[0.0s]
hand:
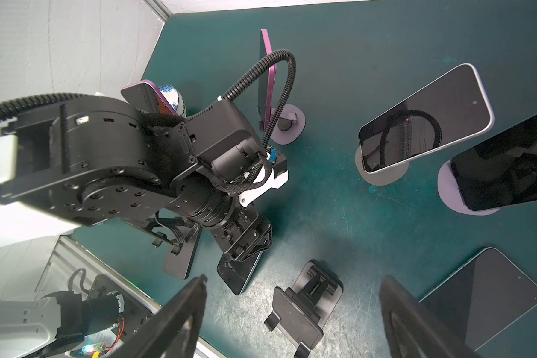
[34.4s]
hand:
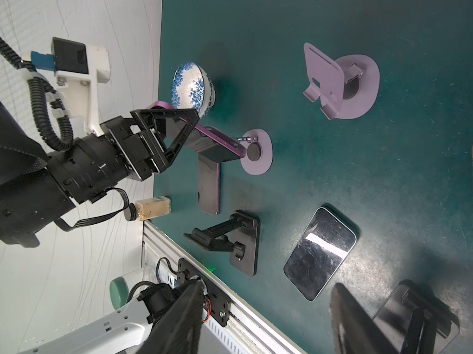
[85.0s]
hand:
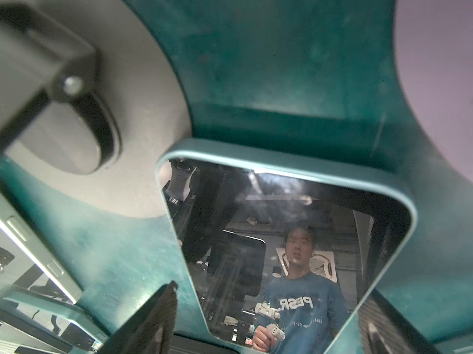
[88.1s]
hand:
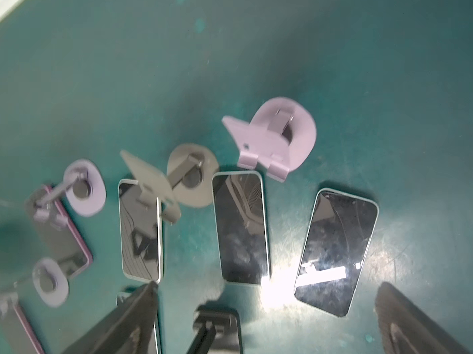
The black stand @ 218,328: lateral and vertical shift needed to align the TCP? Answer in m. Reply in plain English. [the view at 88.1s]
Just 0.064 metres left and 0.237 metres down.
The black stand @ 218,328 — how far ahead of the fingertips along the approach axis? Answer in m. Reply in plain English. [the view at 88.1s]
Estimated 0.125 metres.
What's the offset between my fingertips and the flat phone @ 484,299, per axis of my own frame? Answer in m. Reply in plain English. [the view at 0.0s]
Travel 0.257 metres right, 0.170 metres down and 0.110 metres forward.
